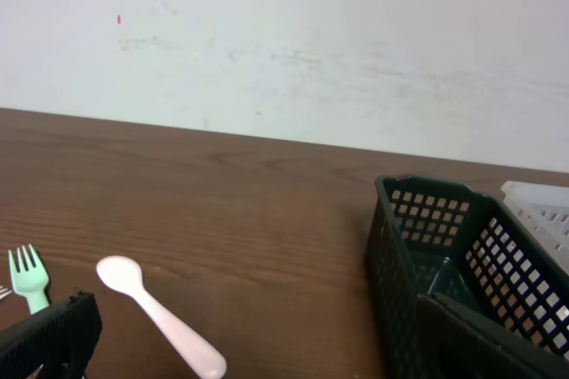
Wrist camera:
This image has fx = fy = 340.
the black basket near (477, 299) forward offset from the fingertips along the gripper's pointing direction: 17.8 cm
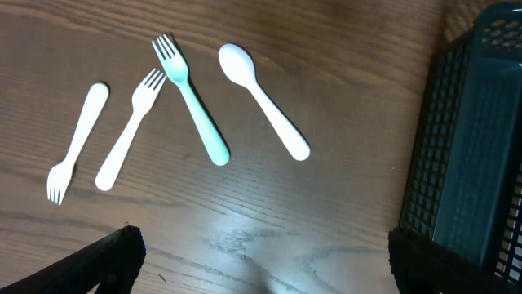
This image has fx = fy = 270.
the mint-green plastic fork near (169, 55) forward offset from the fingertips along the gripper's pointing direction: 25.0 cm
